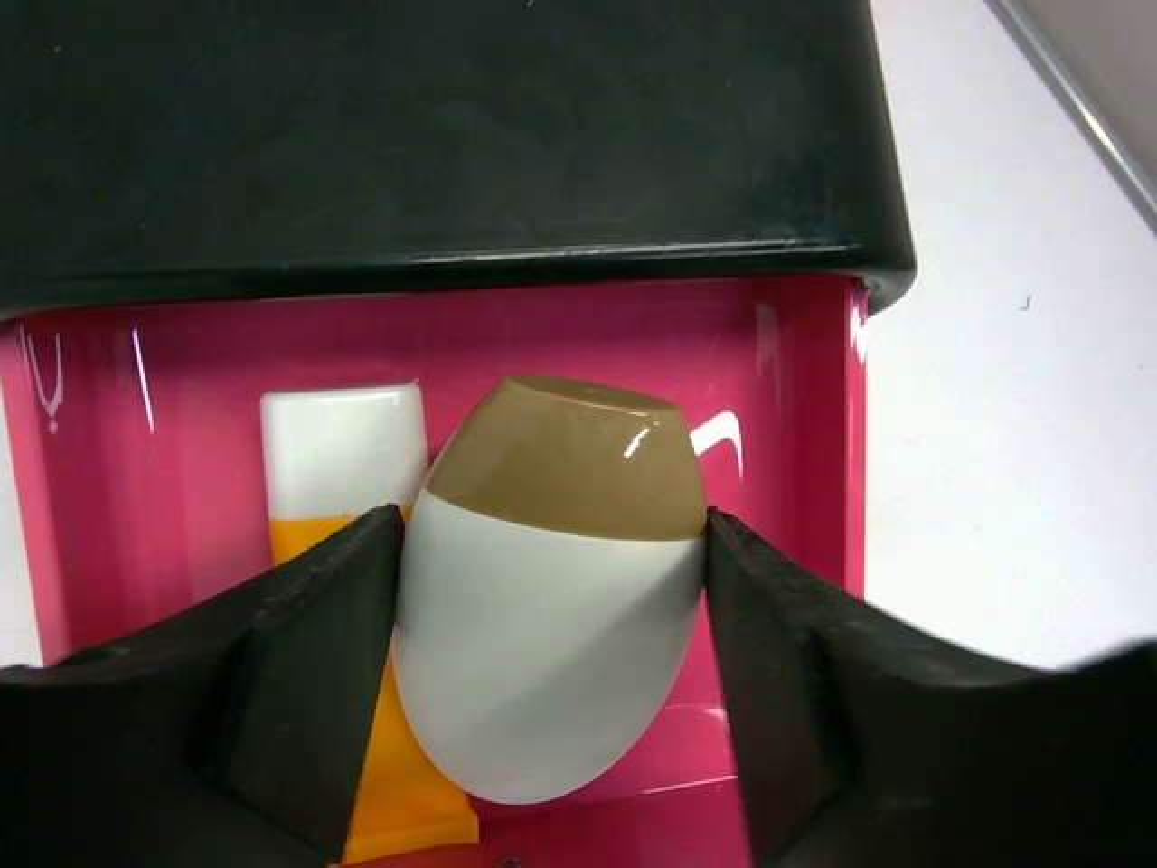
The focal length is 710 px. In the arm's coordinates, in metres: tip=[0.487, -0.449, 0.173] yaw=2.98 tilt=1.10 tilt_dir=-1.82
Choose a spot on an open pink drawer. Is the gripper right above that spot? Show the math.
Open pink drawer: pixel (805, 416)
Where the gripper would land: (553, 522)
Gap right in the image ≈ 0.063 m
Gap up in the image ≈ 0.028 m
Image right, in the arm's axes = (cos(yaw), sin(yaw)) = (cos(2.98), sin(2.98)) = (-0.987, 0.161)
Image up, in the arm's axes = (-sin(yaw), cos(yaw)) = (-0.161, -0.987)
Move = gap right · image right + gap up · image up = 0.063 · (-0.987, 0.161) + 0.028 · (-0.161, -0.987) = (-0.067, -0.017) m
Goal = tip + move = (0.487, -0.449) + (-0.067, -0.017) = (0.420, -0.466) m
Distance to move = √((-0.067)² + (-0.017)²) = 0.069 m
Lined up (within 0.02 m)? 0.069 ≥ 0.02, so no
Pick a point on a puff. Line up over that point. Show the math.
Puff: pixel (545, 671)
Where the gripper would land: (553, 522)
Gap right in the image ≈ -0.002 m
Gap up in the image ≈ -0.029 m
Image right, in the arm's axes = (cos(yaw), sin(yaw)) = (cos(2.98), sin(2.98)) = (-0.987, 0.161)
Image up, in the arm's axes = (-sin(yaw), cos(yaw)) = (-0.161, -0.987)
Move = gap right · image right + gap up · image up = -0.002 · (-0.987, 0.161) + (-0.029) · (-0.161, -0.987) = (0.007, 0.028) m
Goal = tip + move = (0.487, -0.449) + (0.007, 0.028) = (0.494, -0.421) m
Distance to move = √(0.007² + 0.028²) = 0.029 m
Lined up before the move (within 0.02 m)? 0.029 ≥ 0.02, so no
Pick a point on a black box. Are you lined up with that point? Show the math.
Black box: pixel (454, 127)
Where the gripper would land: (553, 522)
Gap right in the image ≈ -0.022 m
Gap up in the image ≈ 0.062 m
Image right, in the arm's axes = (cos(yaw), sin(yaw)) = (cos(2.98), sin(2.98)) = (-0.987, 0.161)
Image up, in the arm's axes = (-sin(yaw), cos(yaw)) = (-0.161, -0.987)
Move = gap right · image right + gap up · image up = -0.022 · (-0.987, 0.161) + 0.062 · (-0.161, -0.987) = (0.012, -0.065) m
Goal = tip + move = (0.487, -0.449) + (0.012, -0.065) = (0.499, -0.514) m
Distance to move = √(0.012² + (-0.065)²) = 0.066 m
Lined up (within 0.02 m)? 0.066 ≥ 0.02, so no
